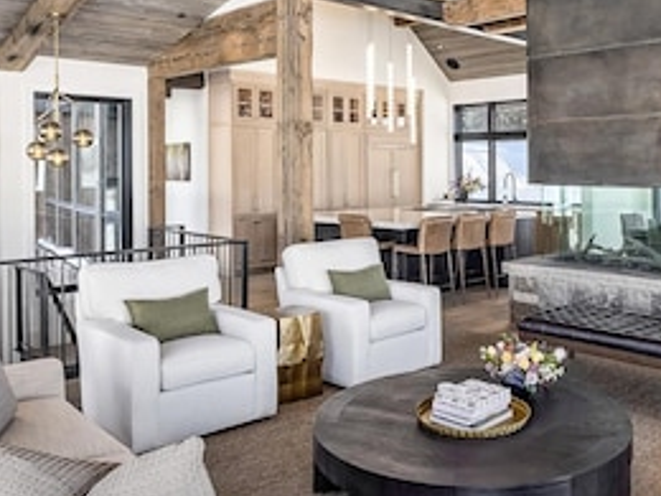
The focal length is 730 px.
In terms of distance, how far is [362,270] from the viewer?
5.29 meters

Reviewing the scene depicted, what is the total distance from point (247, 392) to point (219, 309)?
0.61m

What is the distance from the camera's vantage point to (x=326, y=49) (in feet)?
33.2

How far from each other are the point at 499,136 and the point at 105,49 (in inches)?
221

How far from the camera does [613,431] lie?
2982 millimetres

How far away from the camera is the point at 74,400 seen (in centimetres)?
505

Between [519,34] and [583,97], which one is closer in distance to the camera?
[583,97]

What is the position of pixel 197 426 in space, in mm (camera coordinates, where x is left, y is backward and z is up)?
(671, -4178, -921)

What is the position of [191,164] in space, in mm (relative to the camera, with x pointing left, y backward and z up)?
(1840, -10468, 1205)

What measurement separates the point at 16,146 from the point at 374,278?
212 inches

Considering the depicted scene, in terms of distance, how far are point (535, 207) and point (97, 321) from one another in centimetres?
679

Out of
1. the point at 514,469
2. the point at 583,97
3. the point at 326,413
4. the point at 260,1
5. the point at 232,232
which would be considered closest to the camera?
the point at 514,469

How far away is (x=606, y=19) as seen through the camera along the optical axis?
554 cm

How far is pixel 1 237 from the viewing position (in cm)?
890

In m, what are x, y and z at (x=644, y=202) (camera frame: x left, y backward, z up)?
(-2.52, -5.54, 0.37)

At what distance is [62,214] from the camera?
955cm

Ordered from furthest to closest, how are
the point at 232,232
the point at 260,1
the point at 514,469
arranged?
1. the point at 232,232
2. the point at 260,1
3. the point at 514,469

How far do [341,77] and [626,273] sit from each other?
5.85m

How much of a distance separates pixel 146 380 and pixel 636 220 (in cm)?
387

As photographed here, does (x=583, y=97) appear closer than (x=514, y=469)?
No

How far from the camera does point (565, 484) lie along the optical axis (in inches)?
104

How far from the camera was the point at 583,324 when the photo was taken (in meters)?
4.66

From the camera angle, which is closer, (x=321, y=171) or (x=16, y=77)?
(x=16, y=77)
